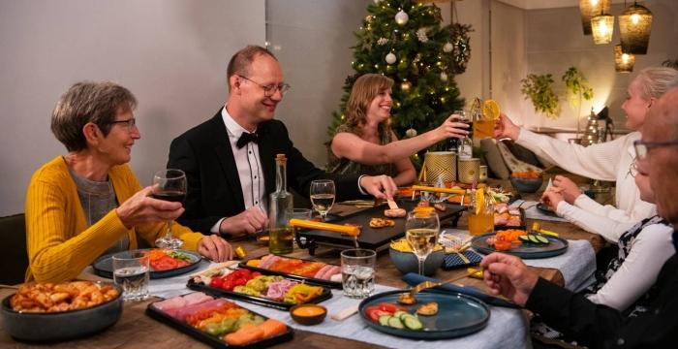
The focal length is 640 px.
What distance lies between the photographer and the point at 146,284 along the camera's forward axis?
68.5 inches

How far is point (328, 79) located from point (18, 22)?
3.33m

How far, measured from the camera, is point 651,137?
4.33ft

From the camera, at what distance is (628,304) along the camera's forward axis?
6.22ft

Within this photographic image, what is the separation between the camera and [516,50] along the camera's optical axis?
1067cm

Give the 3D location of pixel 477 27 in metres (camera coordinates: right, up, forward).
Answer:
(1.97, 2.08, 9.02)

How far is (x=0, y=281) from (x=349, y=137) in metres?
2.31

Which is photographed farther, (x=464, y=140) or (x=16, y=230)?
(x=464, y=140)

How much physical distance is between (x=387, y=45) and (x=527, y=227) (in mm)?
3463

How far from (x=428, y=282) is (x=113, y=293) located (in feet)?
2.59

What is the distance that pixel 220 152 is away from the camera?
9.72 feet

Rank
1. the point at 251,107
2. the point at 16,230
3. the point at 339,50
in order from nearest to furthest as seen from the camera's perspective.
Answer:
the point at 16,230, the point at 251,107, the point at 339,50

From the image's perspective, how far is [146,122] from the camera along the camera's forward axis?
13.1ft

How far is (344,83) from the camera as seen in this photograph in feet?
20.9

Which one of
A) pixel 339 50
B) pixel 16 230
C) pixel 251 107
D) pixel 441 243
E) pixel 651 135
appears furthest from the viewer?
pixel 339 50

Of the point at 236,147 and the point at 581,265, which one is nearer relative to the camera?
the point at 581,265

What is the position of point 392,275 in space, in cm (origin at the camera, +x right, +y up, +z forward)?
(16, -31, 195)

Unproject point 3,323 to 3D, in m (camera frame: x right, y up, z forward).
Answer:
(-0.76, -0.34, 1.44)

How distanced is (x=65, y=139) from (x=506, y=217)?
169 centimetres

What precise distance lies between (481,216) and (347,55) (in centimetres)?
421

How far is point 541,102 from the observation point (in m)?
10.5

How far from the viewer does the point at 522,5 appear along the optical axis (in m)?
10.8

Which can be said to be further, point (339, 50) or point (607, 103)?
point (607, 103)
